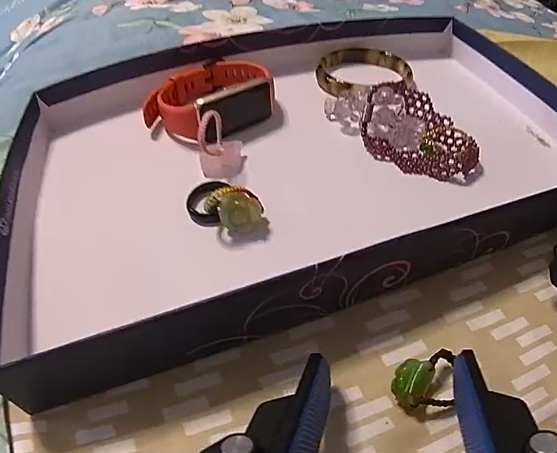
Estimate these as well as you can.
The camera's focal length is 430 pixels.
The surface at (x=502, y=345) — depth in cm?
13.2 cm

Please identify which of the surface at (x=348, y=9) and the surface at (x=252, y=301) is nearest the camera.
the surface at (x=252, y=301)

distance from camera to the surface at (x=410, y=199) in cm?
18.5 cm

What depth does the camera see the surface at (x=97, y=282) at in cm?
16.4 cm

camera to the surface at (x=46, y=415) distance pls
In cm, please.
12.6 cm

